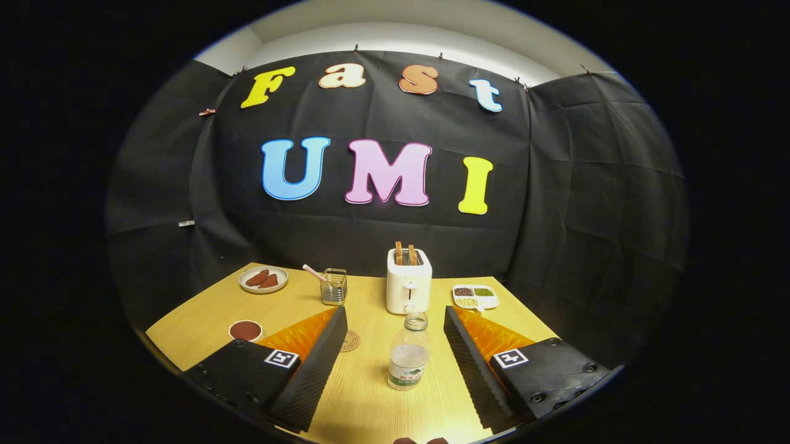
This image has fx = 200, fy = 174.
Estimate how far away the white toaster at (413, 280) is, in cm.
54.4
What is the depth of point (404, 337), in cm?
24.1
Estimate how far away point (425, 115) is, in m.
0.779
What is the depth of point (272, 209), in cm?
75.9
